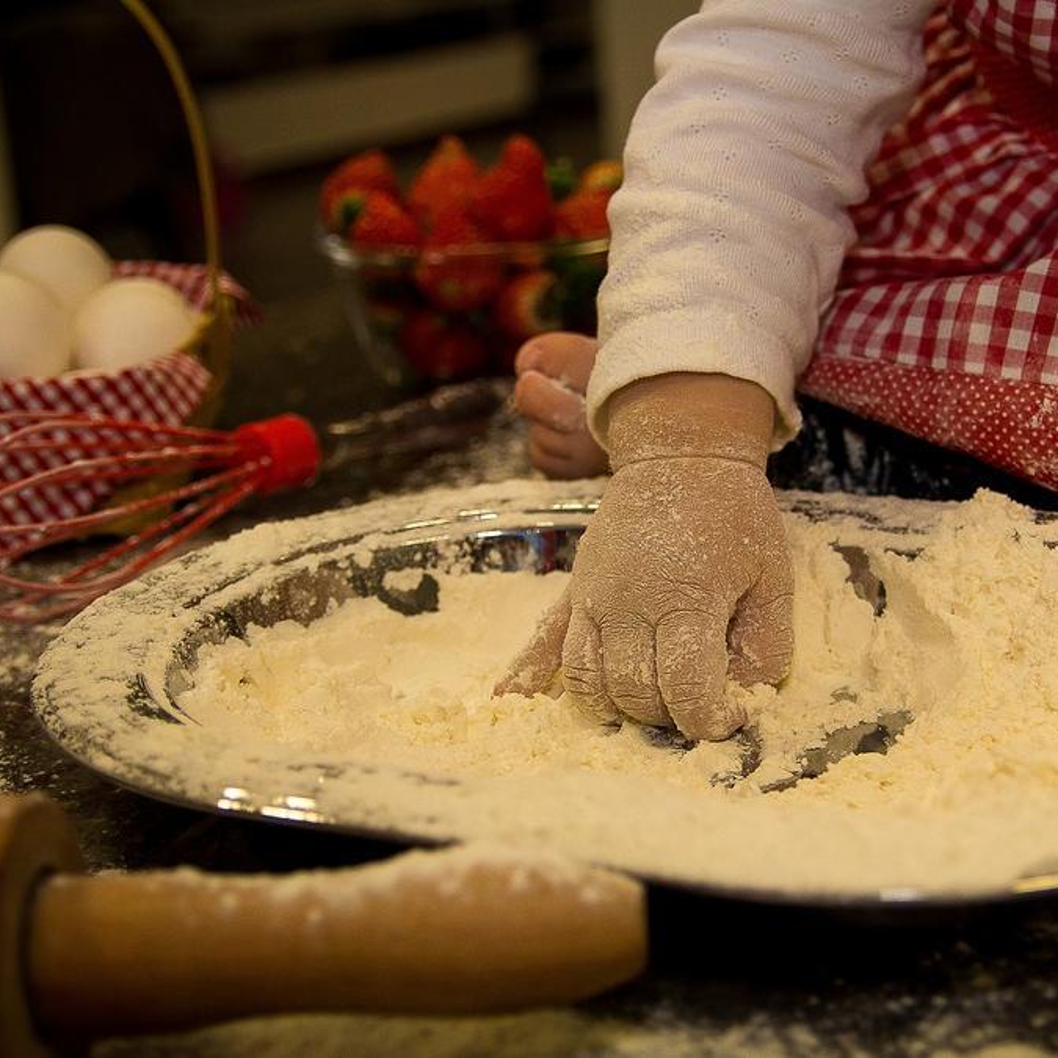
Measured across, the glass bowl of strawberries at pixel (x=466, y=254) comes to 4.6 inches.
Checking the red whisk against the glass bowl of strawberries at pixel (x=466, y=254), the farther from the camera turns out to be the glass bowl of strawberries.
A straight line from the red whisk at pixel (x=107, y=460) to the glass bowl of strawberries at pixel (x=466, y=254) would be 9.0 inches long.
